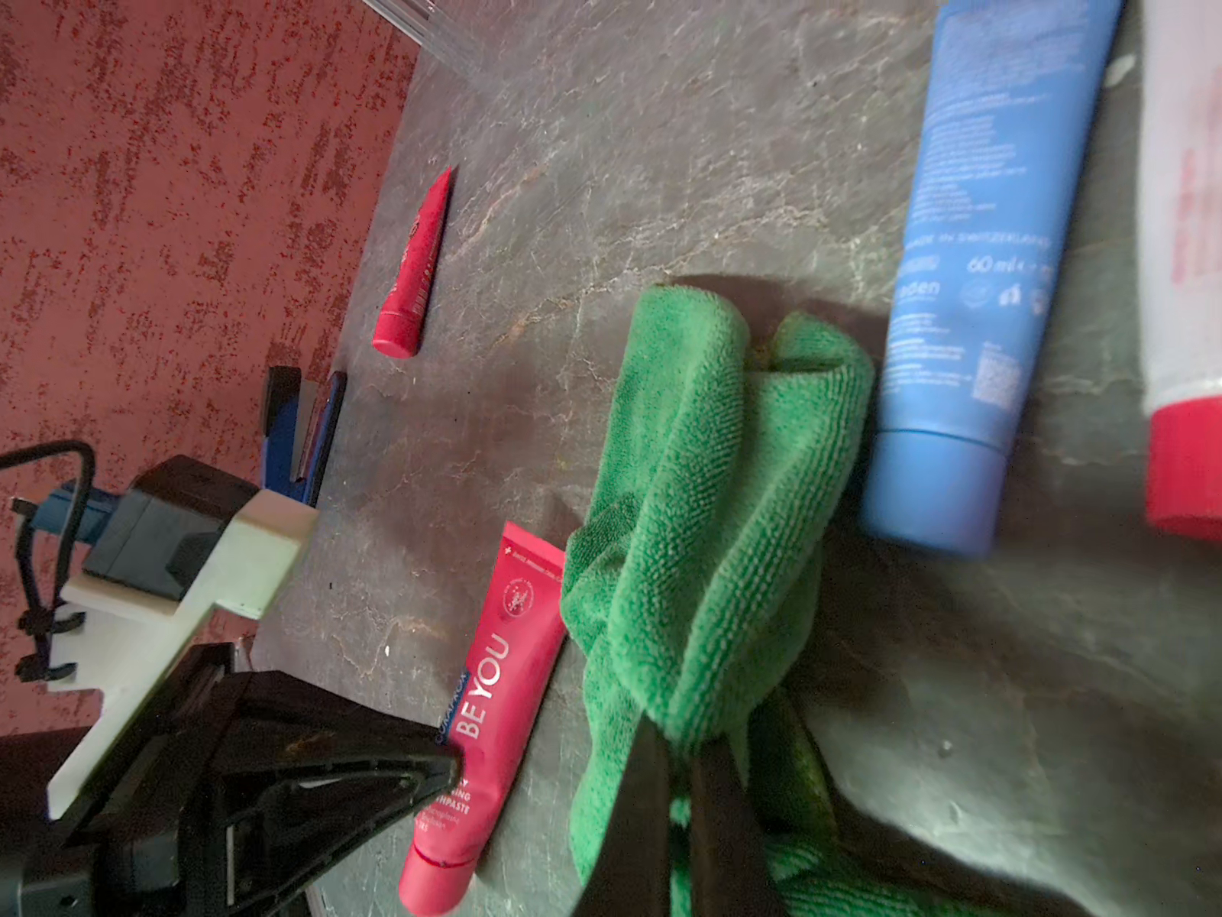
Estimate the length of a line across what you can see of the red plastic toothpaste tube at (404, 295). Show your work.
Physical size ≈ 13.6 cm
Edge pixels: (392, 356), (427, 193)
Apparent size = √((427 − 392)² + (356 − 193)²) = 167 px
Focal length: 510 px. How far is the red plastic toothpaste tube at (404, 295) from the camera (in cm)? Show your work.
Distance = focal length × physical size / apparent size = 510 × 13.6 / 167 = 41.5 cm
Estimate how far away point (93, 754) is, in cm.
15.0
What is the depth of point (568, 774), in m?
0.204
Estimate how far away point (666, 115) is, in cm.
24.7
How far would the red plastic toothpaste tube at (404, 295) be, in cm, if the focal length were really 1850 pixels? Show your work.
Distance = focal length × physical size / apparent size = 1850 × 13.6 / 167 = 150.7 cm
